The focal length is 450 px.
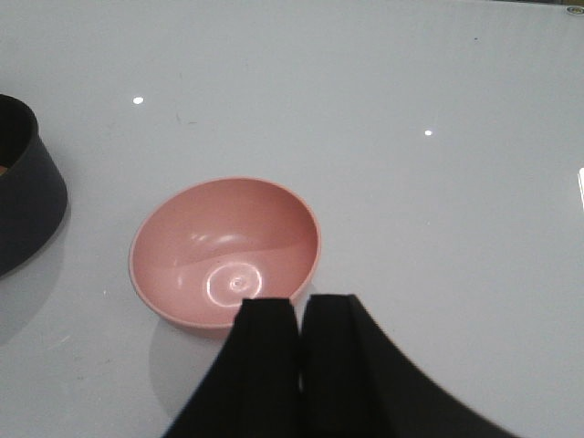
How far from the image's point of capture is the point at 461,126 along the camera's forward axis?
19.55 inches

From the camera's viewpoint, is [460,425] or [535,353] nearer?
[460,425]

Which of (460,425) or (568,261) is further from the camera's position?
(568,261)

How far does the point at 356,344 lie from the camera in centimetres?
9.0

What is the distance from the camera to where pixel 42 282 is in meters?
0.375

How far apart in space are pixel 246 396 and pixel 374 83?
53.5 centimetres

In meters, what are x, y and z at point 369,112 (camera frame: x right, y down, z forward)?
(0.093, -0.111, 0.521)

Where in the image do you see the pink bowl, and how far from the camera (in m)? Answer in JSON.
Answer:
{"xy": [224, 250], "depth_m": 0.368}

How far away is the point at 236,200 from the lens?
369mm

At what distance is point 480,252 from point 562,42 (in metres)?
0.410

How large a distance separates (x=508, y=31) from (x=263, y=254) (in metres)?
0.518

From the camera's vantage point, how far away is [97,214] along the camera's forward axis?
42.5cm

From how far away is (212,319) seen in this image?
329 mm

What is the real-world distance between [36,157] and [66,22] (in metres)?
0.450

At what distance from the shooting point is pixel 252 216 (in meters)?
0.370

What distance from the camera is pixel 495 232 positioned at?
39.2 centimetres

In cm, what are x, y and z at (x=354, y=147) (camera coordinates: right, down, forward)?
(7.0, -6.5, 47.9)

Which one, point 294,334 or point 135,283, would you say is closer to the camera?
point 294,334
